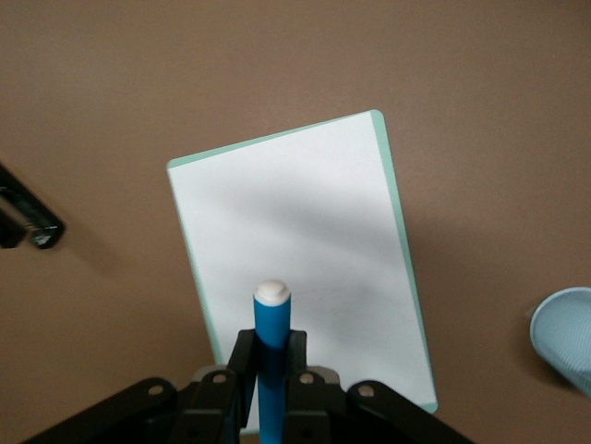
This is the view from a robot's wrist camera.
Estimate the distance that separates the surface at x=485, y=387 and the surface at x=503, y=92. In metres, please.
I get 0.283 m.
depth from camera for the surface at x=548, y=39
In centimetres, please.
30.9 cm.
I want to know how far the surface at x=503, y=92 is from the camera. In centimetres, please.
Around 31.9 cm.
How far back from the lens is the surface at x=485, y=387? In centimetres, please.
Roughly 35.4 cm.
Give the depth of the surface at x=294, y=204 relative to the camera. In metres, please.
The camera is 0.356 m from the surface at x=294, y=204.
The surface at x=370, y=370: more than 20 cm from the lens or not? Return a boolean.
true
